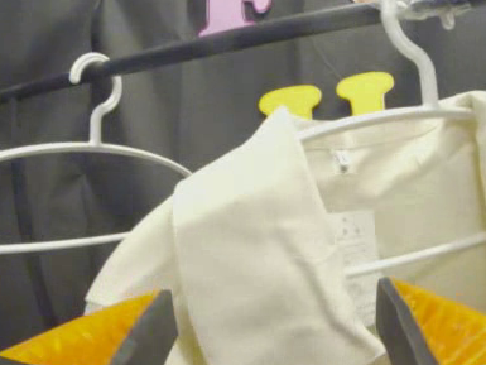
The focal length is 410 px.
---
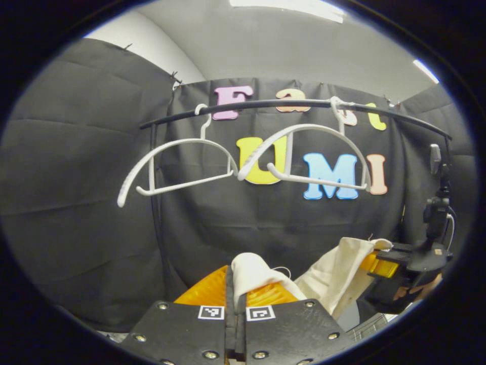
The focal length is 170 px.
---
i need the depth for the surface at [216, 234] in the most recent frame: around 91.4 cm
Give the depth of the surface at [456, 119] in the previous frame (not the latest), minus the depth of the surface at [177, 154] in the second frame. -68.4 cm
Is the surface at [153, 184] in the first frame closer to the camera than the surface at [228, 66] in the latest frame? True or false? true
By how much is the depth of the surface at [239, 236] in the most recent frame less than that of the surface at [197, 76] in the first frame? 20.0 cm
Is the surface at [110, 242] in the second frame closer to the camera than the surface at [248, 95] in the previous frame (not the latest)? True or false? true
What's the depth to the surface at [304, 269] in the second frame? around 83.4 cm
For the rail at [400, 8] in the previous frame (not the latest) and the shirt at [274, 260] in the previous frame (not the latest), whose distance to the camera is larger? the rail
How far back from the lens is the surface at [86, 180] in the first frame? around 118.0 cm
